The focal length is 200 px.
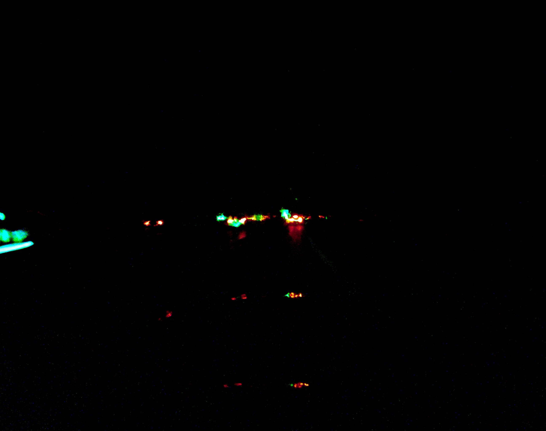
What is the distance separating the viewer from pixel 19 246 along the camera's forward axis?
1141cm

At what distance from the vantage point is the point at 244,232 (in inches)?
730

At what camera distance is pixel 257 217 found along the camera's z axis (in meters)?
55.0

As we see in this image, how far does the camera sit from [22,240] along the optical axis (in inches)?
474

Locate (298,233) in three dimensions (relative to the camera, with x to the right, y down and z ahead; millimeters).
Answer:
(1741, 1571, 16539)

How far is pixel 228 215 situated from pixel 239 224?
156 centimetres

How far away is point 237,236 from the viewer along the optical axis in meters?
15.1

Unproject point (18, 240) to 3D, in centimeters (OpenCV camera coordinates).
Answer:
(-1513, 149, 1197)

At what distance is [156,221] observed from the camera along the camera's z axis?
65.8 ft

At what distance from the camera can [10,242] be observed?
37.9 ft

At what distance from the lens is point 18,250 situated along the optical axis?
9.46 m

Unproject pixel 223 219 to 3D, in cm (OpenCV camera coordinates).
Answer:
(-561, 58, 2157)

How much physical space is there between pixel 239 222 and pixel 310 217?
35767 mm

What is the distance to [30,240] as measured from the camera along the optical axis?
496 inches

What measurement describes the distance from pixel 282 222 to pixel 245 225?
156 feet
